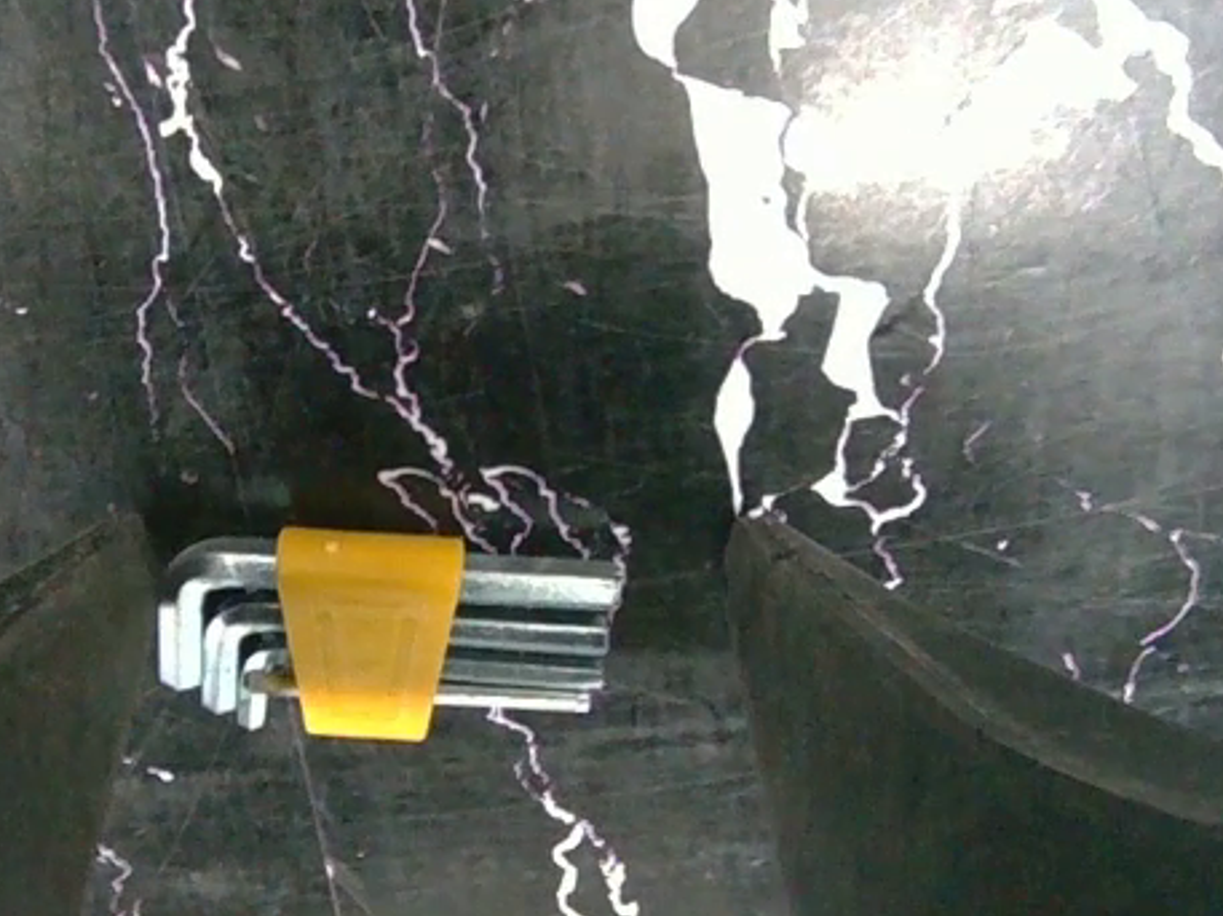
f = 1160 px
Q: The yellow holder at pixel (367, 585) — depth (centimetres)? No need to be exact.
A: 15
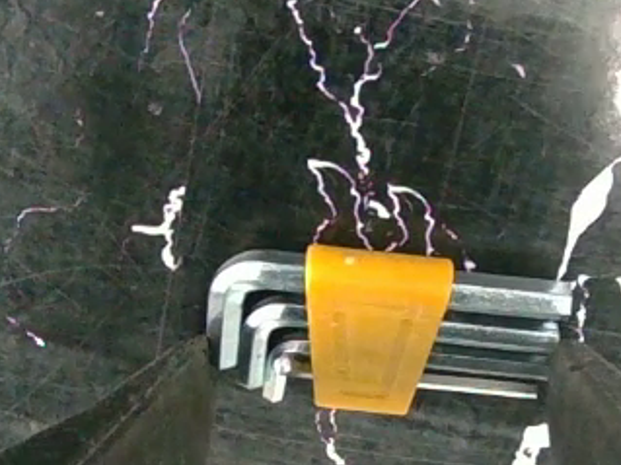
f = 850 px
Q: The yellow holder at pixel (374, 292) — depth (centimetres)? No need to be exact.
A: 14
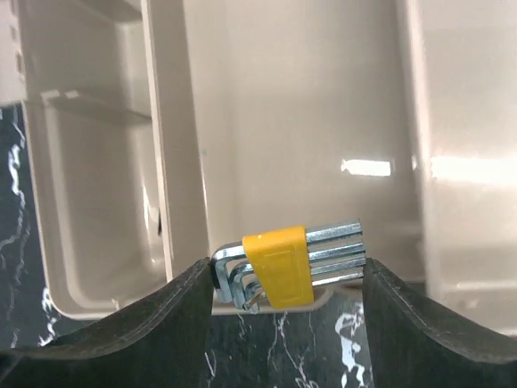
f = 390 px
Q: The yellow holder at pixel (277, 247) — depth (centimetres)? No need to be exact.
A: 13
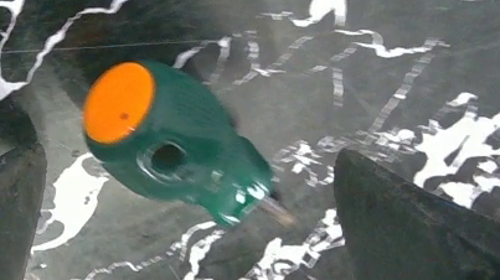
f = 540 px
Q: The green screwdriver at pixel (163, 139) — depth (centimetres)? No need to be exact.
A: 13
